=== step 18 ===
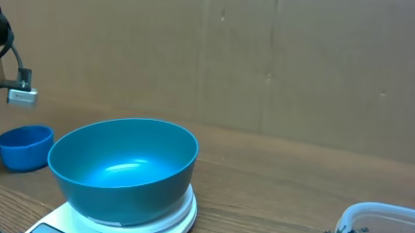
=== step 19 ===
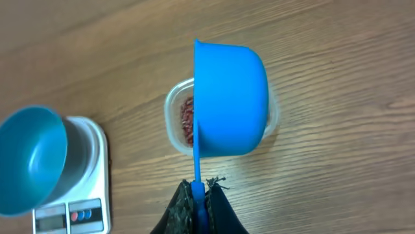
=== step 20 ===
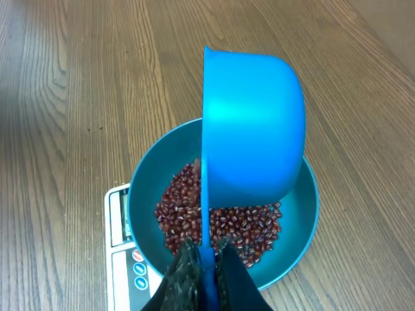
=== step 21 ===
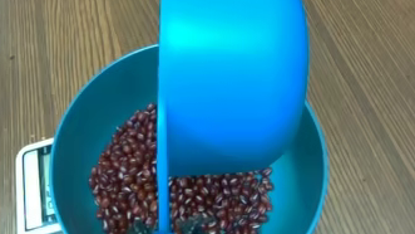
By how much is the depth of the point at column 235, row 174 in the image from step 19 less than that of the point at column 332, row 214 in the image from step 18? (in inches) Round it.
3 in
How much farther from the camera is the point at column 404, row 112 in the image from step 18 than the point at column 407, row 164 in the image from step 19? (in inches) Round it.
10 in
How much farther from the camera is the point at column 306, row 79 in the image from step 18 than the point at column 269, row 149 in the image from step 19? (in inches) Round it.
10 in
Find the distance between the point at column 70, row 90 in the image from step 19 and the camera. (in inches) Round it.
roughly 19 in
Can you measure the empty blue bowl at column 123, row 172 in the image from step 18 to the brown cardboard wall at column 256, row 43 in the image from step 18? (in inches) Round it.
roughly 14 in
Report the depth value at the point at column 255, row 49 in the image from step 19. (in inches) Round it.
roughly 15 in
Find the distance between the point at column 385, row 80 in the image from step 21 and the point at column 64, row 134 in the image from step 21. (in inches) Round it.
roughly 12 in
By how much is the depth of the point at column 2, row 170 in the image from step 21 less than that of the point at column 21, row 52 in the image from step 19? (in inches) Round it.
8 in
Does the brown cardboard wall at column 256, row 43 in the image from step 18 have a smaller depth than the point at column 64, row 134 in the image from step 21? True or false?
false
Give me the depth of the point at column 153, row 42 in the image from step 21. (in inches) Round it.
roughly 16 in
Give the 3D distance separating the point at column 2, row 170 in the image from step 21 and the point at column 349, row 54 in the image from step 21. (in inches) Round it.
roughly 14 in
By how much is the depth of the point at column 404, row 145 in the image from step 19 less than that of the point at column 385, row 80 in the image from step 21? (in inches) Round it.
4 in
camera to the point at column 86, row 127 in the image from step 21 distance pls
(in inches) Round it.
roughly 11 in
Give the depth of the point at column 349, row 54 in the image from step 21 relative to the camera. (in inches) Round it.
roughly 16 in
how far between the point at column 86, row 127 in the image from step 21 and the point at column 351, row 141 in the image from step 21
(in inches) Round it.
roughly 9 in
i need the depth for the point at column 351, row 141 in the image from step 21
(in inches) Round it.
roughly 14 in
